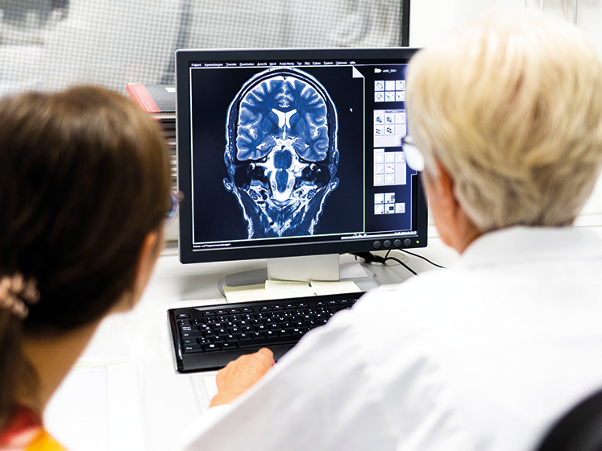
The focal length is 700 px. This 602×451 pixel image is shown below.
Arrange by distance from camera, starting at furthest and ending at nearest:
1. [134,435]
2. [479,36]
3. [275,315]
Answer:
[275,315], [134,435], [479,36]

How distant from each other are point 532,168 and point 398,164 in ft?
2.53

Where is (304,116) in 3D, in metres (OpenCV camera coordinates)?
(0.01, -0.22, 1.43)

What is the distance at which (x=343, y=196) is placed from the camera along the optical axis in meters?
1.49

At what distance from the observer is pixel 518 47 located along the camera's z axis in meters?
0.73

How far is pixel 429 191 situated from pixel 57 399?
2.07 ft

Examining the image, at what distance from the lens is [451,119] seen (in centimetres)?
75

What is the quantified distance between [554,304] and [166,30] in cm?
148

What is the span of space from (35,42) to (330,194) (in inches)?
36.5

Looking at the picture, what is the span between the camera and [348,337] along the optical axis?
0.73 meters

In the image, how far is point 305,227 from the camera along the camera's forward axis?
1.49 metres

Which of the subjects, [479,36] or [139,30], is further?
[139,30]

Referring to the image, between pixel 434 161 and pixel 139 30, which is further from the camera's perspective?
pixel 139 30

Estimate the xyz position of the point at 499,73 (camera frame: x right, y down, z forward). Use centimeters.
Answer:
(21, -16, 73)

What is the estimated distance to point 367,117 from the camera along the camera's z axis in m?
1.47

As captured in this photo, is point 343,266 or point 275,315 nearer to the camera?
point 275,315

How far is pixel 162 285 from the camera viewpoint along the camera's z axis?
1578 mm

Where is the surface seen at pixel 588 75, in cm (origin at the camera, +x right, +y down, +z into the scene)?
(31, -16, 75)

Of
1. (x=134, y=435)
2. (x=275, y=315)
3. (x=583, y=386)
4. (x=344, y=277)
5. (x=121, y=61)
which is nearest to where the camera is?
(x=583, y=386)

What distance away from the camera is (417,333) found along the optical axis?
70 cm

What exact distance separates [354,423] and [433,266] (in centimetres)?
100

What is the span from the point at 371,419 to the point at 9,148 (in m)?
0.45

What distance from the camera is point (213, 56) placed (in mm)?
1369
